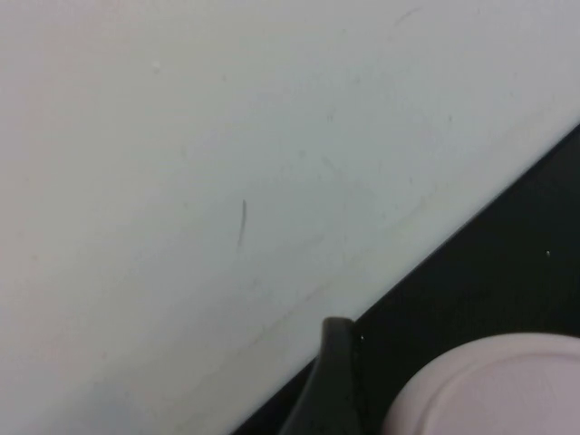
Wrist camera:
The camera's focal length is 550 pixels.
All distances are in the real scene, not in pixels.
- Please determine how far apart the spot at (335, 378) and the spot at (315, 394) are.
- ~0.2 in
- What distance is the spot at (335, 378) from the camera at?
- ~3.7 in
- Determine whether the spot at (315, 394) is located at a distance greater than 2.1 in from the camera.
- Yes
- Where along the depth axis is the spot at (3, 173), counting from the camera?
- ~7.1 in
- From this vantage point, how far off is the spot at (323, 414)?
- ~3.3 in
